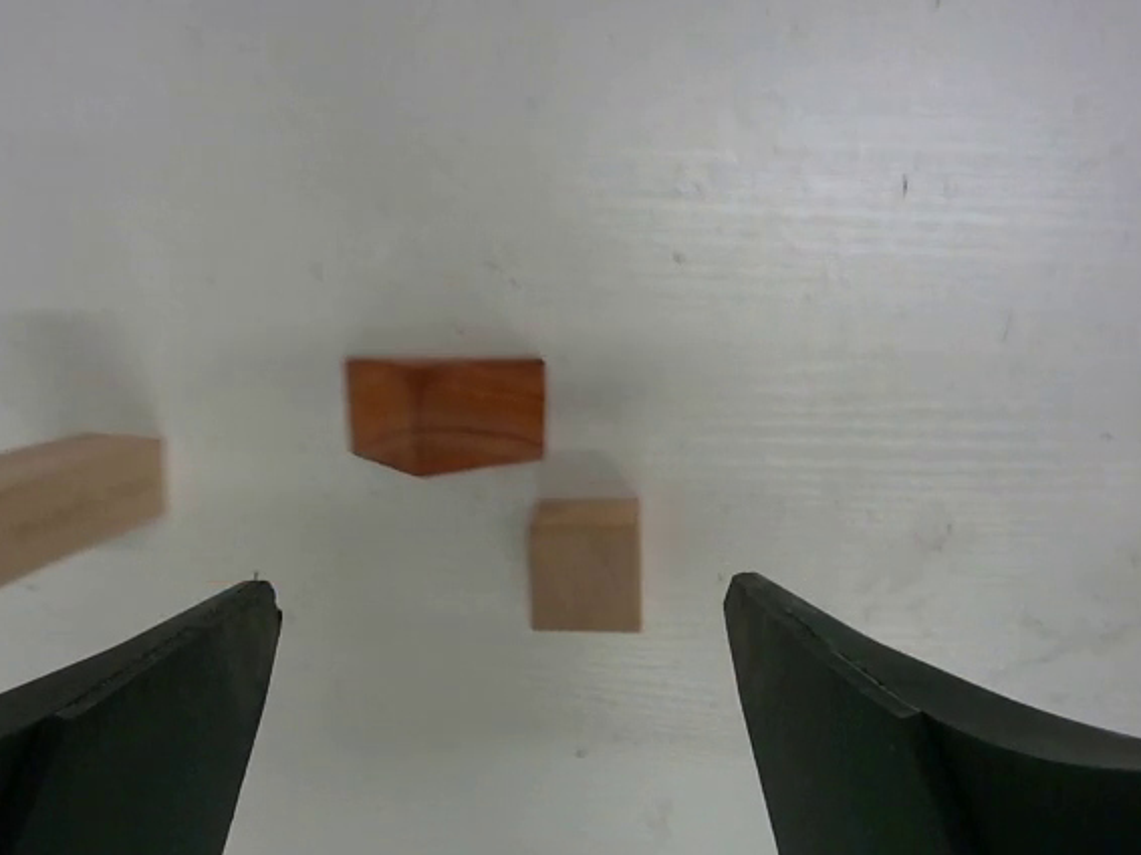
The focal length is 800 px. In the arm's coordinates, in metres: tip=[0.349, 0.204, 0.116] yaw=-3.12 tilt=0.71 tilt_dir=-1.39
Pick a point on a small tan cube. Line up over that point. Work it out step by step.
Small tan cube: at (585, 543)
Where the gripper would land: (544, 518)
Error right in the picture ~ 0.012 m
Error up in the picture ~ -0.006 m
Picture right, in the arm's axes = (cos(yaw), sin(yaw)) = (cos(-3.12), sin(-3.12)) = (-1.000, -0.022)
Picture up, in the arm's axes = (-sin(yaw), cos(yaw)) = (0.022, -1.000)
Move = error right * picture right + error up * picture up = 0.012 * (-1.000, -0.022) + (-0.006) * (0.022, -1.000) = (-0.012, 0.006) m
New position = tip + move = (0.349, 0.204) + (-0.012, 0.006) = (0.337, 0.210) m
Distance to move = sqrt((-0.012)**2 + 0.006**2) = 0.013 m
Lined up already (within 0.02 m)? 0.013 < 0.02, so yes
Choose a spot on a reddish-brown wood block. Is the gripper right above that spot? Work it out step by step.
Reddish-brown wood block: at (428, 418)
Where the gripper would land: (544, 518)
Error right in the picture ~ -0.029 m
Error up in the picture ~ 0.027 m
Picture right, in the arm's axes = (cos(yaw), sin(yaw)) = (cos(-3.12), sin(-3.12)) = (-1.000, -0.022)
Picture up, in the arm's axes = (-sin(yaw), cos(yaw)) = (0.022, -1.000)
Move = error right * picture right + error up * picture up = -0.029 * (-1.000, -0.022) + 0.027 * (0.022, -1.000) = (0.030, -0.026) m
New position = tip + move = (0.349, 0.204) + (0.030, -0.026) = (0.379, 0.178) m
Distance to move = sqrt(0.030**2 + (-0.026)**2) = 0.040 m
Lined up (within 0.02 m)? 0.040 >= 0.02, so no
